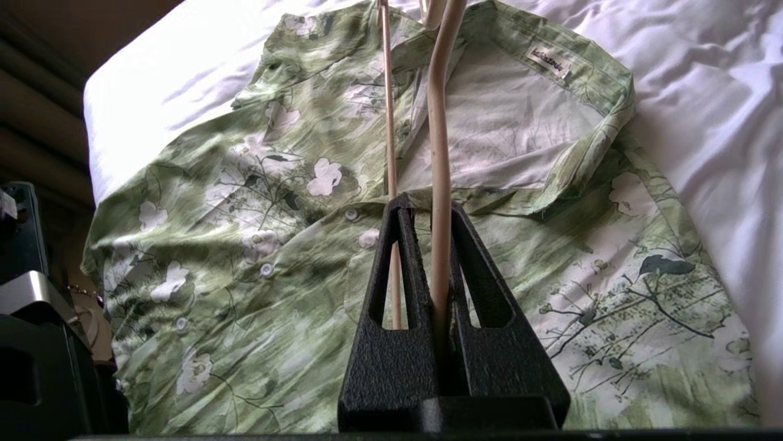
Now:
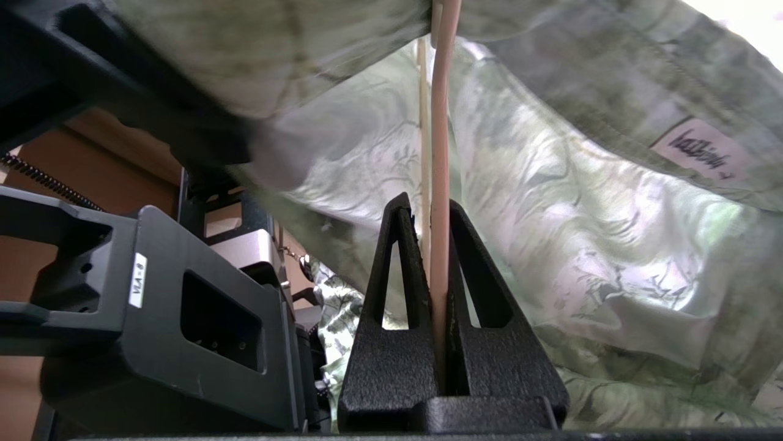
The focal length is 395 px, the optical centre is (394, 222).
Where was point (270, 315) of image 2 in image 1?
[48, 348]
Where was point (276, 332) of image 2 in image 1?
[59, 363]
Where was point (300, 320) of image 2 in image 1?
[102, 352]
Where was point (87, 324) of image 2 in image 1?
out of view
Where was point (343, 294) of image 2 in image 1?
[124, 301]
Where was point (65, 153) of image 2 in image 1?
out of view
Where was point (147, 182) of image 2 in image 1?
out of view
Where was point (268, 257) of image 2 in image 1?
[44, 297]
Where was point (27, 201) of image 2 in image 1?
out of view
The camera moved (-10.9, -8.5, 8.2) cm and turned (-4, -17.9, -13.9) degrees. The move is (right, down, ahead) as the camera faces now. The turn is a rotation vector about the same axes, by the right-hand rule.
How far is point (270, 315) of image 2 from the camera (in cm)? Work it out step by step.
Match in image 1: (48, 348)
Lens distortion: small
Without the rotation = (48, 348) rotated by (4, 17.9, 13.9) degrees = (213, 242)
Parallax in y = 242 - 315 = -73 px
Pixels from centre = 242 - 222 = 20 px
Depth = (focal length · move down - pixels from centre · move ahead) / parallax = (395 · (-8.5) - 20 · 8.2) / (-73) = (-3357.5 - 164) / (-73) = -3521.5 / (-73) = 48.2 cm
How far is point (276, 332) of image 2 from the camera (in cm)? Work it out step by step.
Match in image 1: (59, 363)
Lens distortion: small
Without the rotation = (59, 363) rotated by (4, 17.9, 13.9) degrees = (218, 256)
Parallax in y = 256 - 332 = -76 px
Pixels from centre = 256 - 222 = 34 px
Depth = (focal length · move down - pixels from centre · move ahead) / parallax = (395 · (-8.5) - 34 · 8.2) / (-76) = (-3357.5 - 278.8) / (-76) = -3636.3 / (-76) = 47.8 cm
